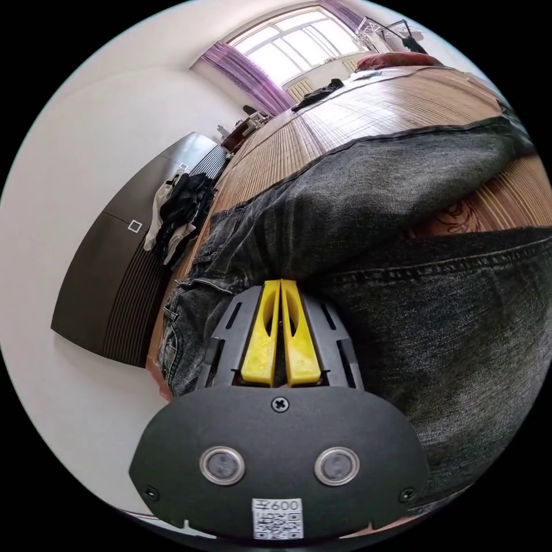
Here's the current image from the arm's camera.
Query: Depth of pixel x=325, y=350 from the viewer? In inches, please. A rough figure will do.
Result: Roughly 3 inches
Query: Is the distance from the camera to pixel x=307, y=141 greater than the distance to pixel x=333, y=368?
Result: Yes
Query: Which sits closer to the camera, pixel x=204, y=418 or pixel x=202, y=338, in this frame?
Result: Pixel x=204, y=418
Query: Is pixel x=173, y=179 further away from the camera than pixel x=175, y=161?
Result: No
